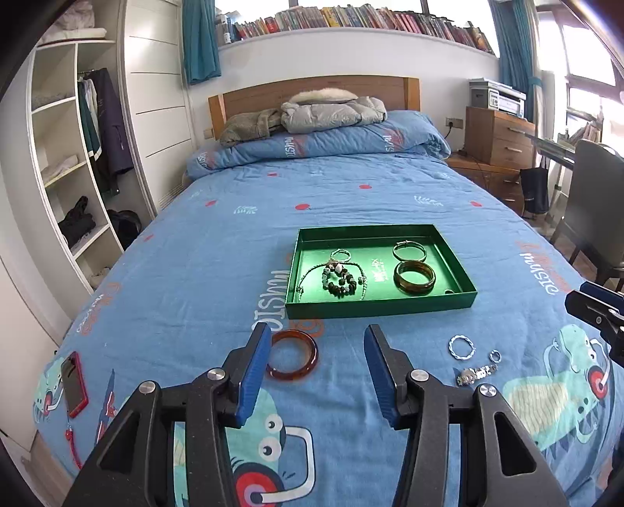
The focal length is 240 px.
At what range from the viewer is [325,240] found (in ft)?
1.707

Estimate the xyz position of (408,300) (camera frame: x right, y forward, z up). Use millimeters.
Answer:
(131, 326, -49)

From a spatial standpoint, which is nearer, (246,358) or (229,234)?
(246,358)

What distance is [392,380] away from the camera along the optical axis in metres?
0.074

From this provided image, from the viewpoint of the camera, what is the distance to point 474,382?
23.7 centimetres

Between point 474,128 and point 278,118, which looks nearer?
point 278,118

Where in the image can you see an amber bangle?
[293, 354]

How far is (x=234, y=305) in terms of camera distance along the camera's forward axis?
39.3cm

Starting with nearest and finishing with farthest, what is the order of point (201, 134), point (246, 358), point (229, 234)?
point (246, 358) → point (229, 234) → point (201, 134)

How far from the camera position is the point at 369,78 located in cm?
129.9

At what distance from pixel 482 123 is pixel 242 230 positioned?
1.841 metres

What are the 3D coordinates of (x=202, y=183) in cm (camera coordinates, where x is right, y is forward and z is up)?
(-59.7, 110.1, 42.9)

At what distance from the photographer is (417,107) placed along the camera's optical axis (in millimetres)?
1383

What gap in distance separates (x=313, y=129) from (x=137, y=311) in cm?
117.7

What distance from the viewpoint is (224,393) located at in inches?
2.65

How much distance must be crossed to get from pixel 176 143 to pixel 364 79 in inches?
56.33

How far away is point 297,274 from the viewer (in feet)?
1.437

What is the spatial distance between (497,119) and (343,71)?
1161 mm
